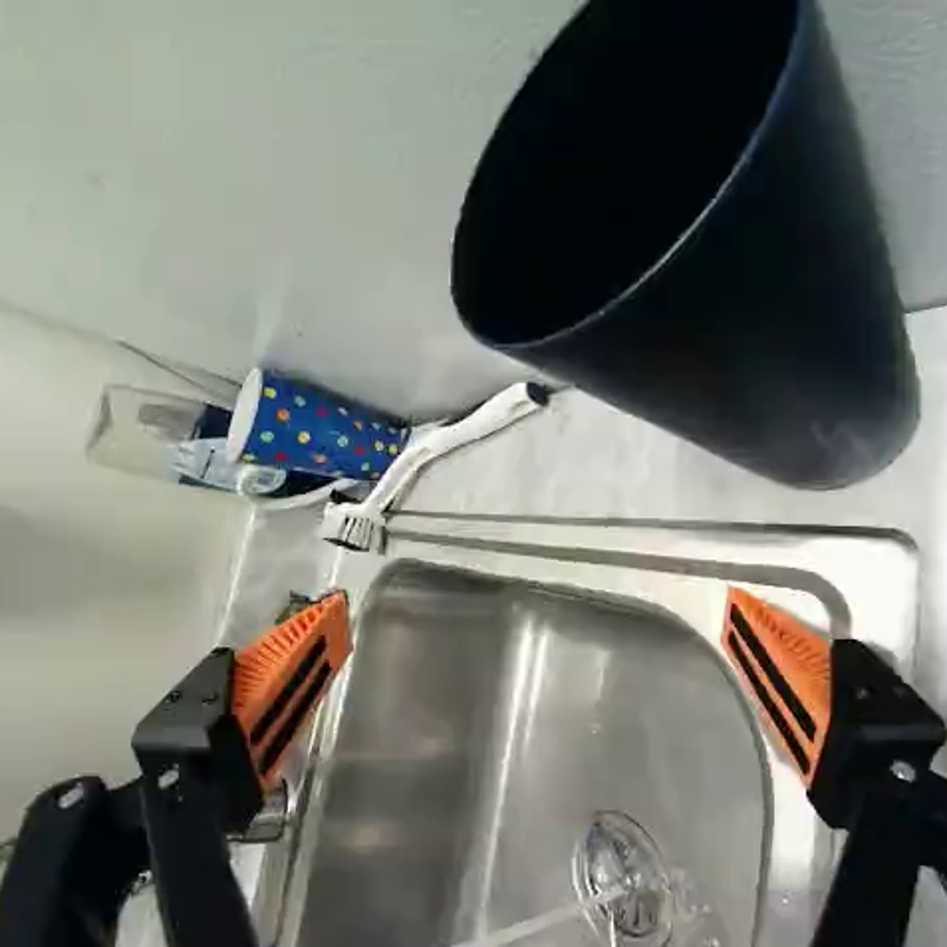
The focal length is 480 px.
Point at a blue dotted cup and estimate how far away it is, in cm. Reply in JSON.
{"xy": [288, 425], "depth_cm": 41.5}
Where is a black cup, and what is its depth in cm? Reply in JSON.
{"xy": [652, 203], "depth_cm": 14.1}
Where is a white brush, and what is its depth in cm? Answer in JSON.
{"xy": [350, 525], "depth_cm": 44.7}
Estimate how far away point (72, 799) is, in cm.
9.9
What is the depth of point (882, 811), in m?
0.10
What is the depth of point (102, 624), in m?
0.47
